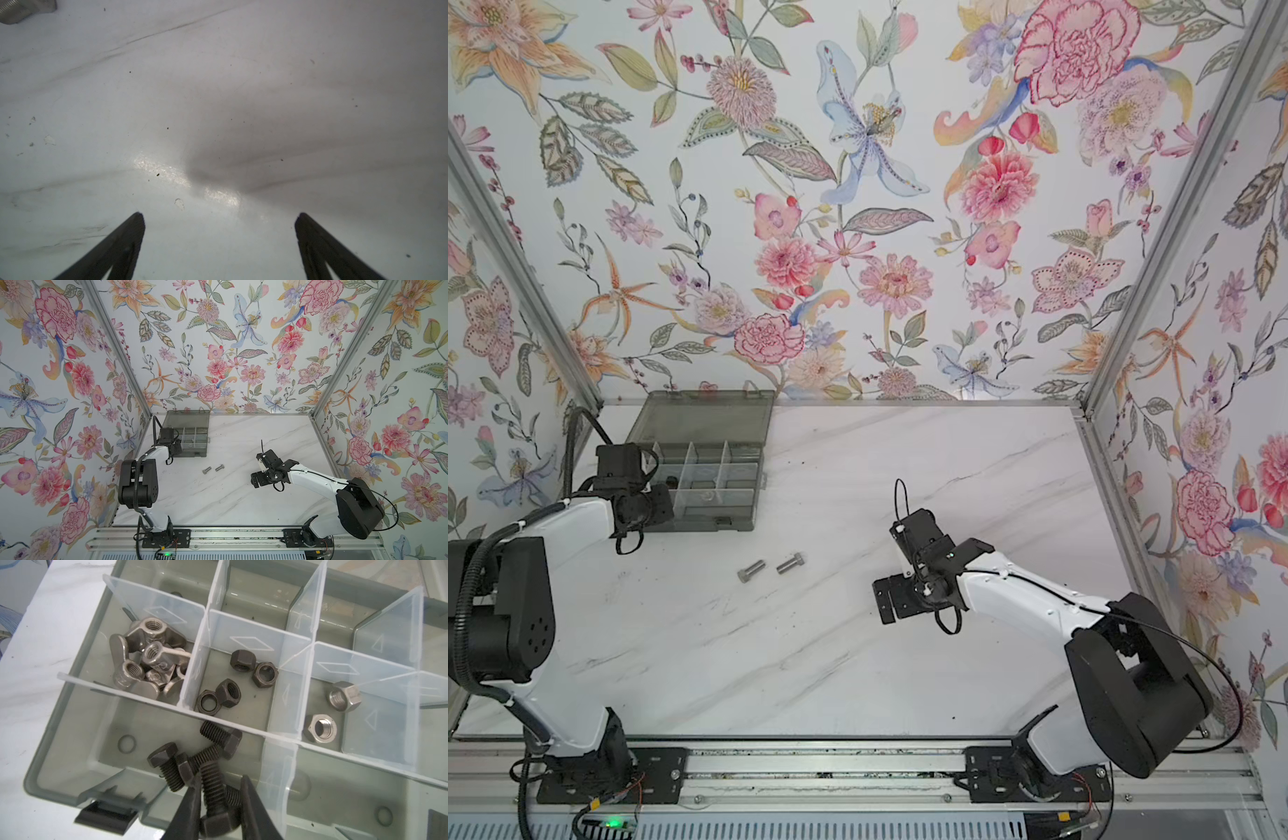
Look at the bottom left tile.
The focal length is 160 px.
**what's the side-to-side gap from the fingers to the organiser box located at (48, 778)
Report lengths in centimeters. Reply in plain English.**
The TCP must translate sideways to align with the organiser box located at (48, 778), by 10.6 cm left.

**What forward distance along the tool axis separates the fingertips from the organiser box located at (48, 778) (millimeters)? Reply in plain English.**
Along where the gripper points, the separation between its tips and the organiser box located at (48, 778) is 5 mm.

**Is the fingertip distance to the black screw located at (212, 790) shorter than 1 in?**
yes

